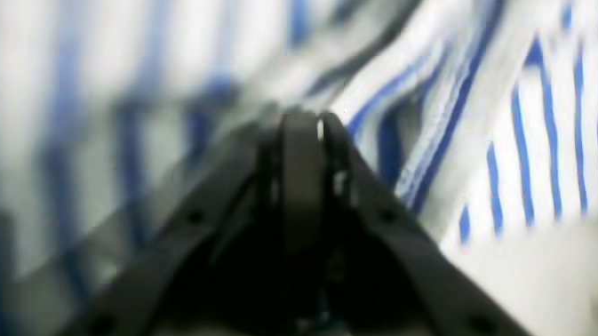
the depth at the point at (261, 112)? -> Depth: 13.3 centimeters.
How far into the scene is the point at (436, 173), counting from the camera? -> I'd say 15.0 centimeters.
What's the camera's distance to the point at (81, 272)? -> The depth is 12.0 centimeters.
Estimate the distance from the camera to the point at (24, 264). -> Roughly 11.5 centimeters.
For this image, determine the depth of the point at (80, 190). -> The depth is 11.8 centimeters.
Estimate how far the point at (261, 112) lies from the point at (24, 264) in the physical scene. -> Approximately 6.9 centimeters.
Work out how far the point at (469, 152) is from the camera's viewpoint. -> Looks like 15.4 centimeters.
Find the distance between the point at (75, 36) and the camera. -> The depth is 11.3 centimeters.
